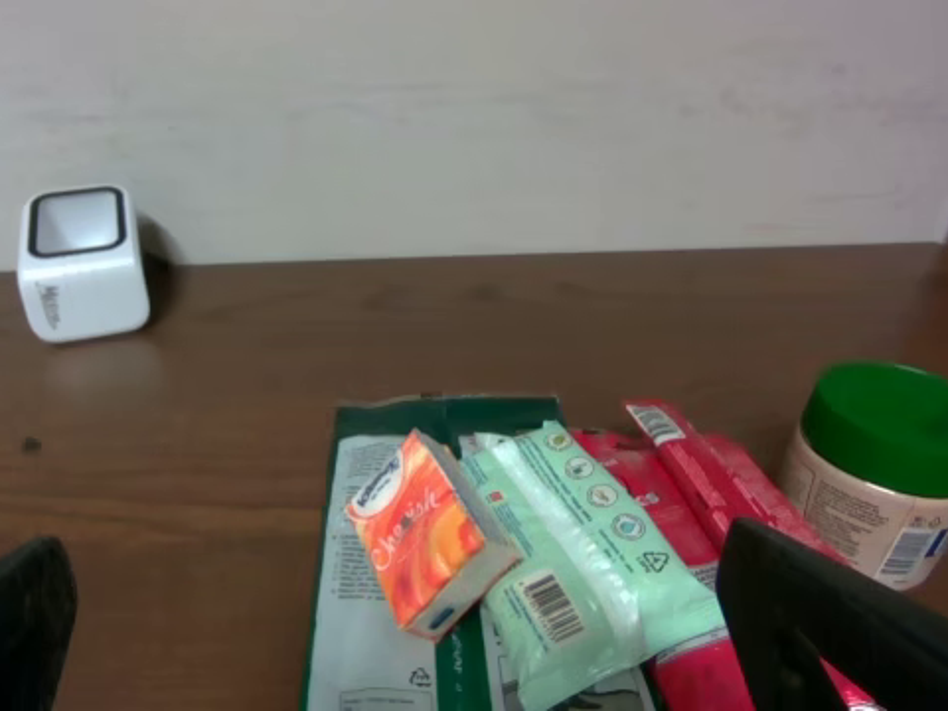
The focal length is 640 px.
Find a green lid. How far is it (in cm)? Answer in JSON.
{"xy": [899, 425], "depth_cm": 25.3}
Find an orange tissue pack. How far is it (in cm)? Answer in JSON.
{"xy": [439, 546], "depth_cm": 24.7}
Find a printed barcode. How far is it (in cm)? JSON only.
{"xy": [544, 593], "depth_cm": 24.5}
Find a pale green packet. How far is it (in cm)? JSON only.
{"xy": [601, 601], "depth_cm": 23.9}
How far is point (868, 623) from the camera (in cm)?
6.6
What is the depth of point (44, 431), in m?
0.399
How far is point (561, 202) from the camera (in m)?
0.586
